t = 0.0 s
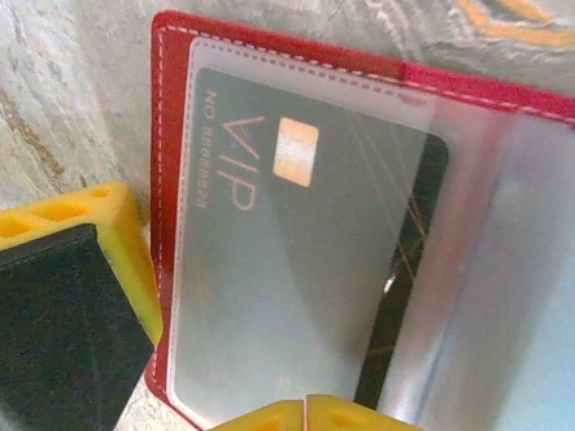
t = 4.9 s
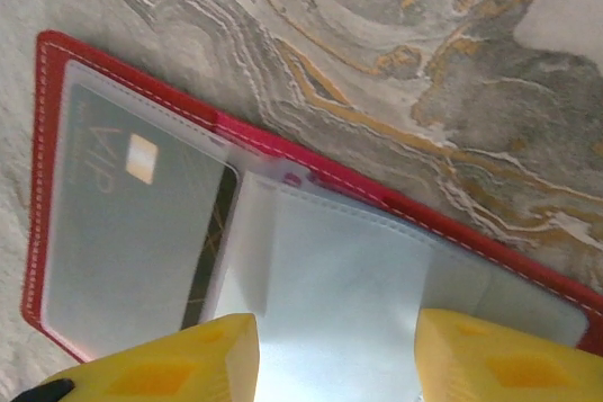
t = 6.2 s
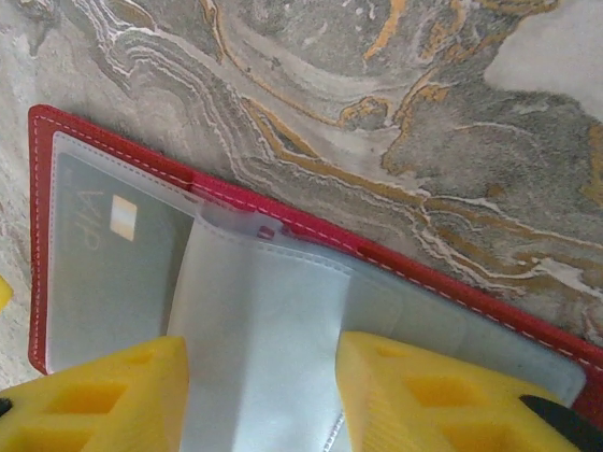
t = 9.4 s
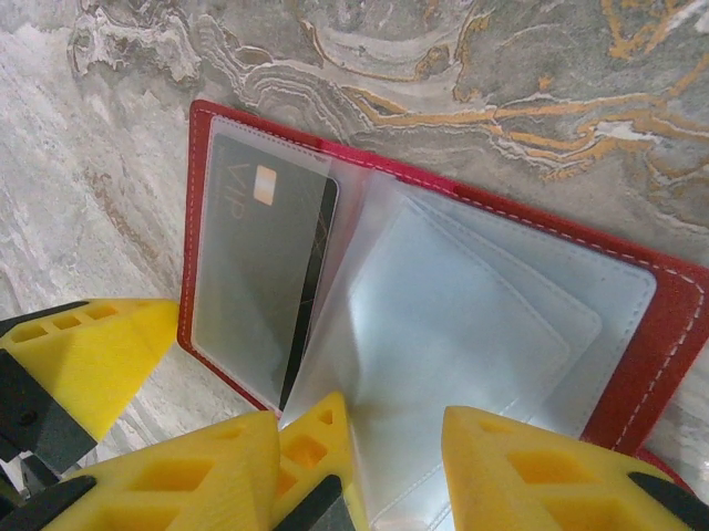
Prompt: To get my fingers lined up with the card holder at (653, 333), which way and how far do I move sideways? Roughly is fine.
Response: About 61 millimetres to the right.

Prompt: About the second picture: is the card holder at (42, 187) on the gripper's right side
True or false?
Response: false

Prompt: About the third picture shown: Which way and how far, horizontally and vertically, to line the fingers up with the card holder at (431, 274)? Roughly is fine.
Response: About 33 millimetres to the right and 21 millimetres up.

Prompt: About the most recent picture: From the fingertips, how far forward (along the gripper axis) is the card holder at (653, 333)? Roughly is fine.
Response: I'd say 5 millimetres.

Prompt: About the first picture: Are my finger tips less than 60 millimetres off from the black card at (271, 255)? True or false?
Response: true

